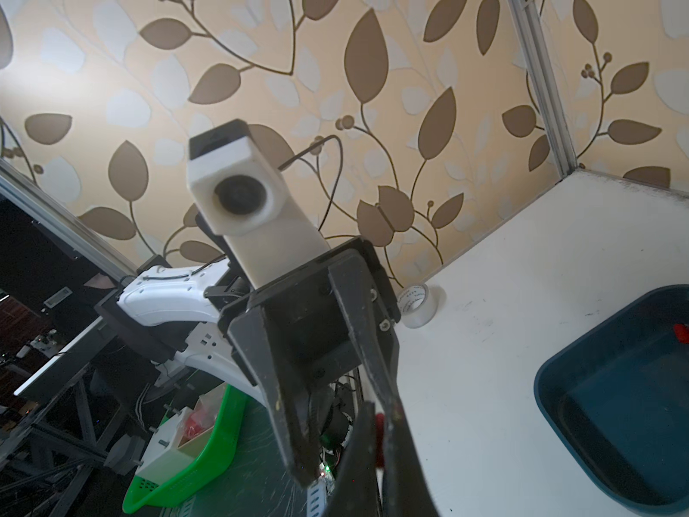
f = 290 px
The distance from the camera to the point at (474, 118) is 66.1 cm.
Looking at the dark blue tray at pixel (550, 380) and the point at (491, 256), the camera sits closer to the dark blue tray at pixel (550, 380).
A straight line from the dark blue tray at pixel (550, 380) to the point at (474, 118) would be 55.6 cm long.
The point at (535, 143) lies at roughly 69.4 cm from the camera.
The point at (551, 33) lies at roughly 56.3 cm from the camera.
Along the camera's viewing axis, the point at (80, 133) is 63.0 cm out.
